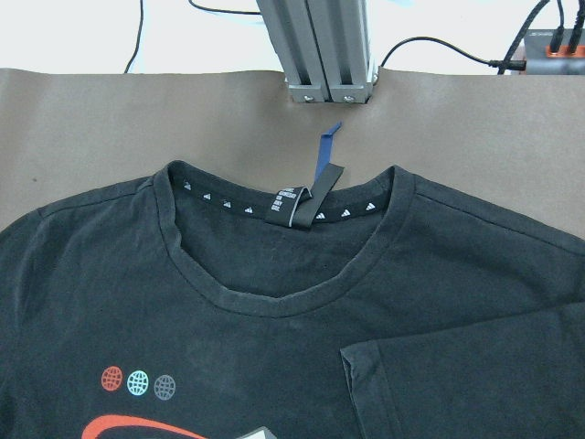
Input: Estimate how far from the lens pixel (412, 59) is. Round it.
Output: 42 centimeters
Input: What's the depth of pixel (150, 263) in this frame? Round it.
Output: 35 centimeters
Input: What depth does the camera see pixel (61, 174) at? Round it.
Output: 40 centimeters
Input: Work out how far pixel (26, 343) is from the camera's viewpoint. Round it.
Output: 35 centimeters
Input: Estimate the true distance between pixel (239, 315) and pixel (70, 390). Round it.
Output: 15 centimeters
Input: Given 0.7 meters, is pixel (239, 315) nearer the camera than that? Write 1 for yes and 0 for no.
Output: 1
